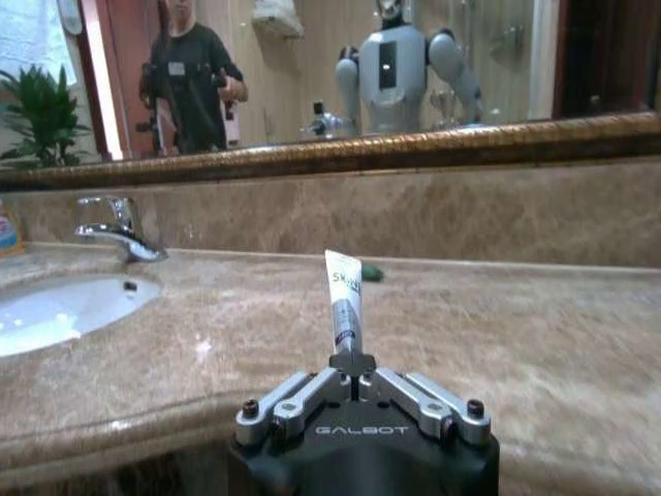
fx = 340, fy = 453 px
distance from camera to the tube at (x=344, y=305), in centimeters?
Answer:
That's 24.1 cm.
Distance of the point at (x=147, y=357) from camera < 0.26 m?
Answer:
nope
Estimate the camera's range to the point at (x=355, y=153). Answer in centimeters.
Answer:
The point at (x=355, y=153) sits about 62.7 cm away.
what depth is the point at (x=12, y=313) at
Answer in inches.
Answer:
I'd estimate 25.0 in.
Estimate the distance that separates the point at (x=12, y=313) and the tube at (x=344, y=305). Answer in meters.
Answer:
Estimated: 0.737 m.
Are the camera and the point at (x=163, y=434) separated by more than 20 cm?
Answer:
yep
